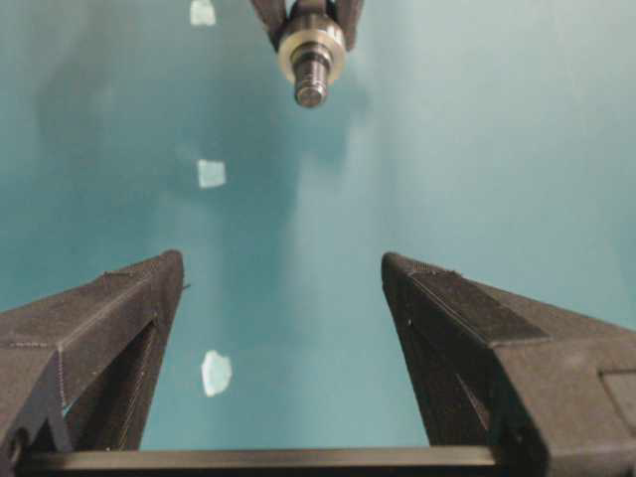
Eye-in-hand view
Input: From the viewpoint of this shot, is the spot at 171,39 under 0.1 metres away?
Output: No
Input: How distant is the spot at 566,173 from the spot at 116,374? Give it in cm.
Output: Just about 23.1 centimetres.
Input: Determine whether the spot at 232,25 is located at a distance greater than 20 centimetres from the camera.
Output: Yes
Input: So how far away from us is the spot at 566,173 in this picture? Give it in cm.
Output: It's about 28.7 centimetres away.
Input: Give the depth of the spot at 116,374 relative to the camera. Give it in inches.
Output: The depth is 5.0 inches.
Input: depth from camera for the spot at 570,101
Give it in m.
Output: Looks like 0.300 metres.
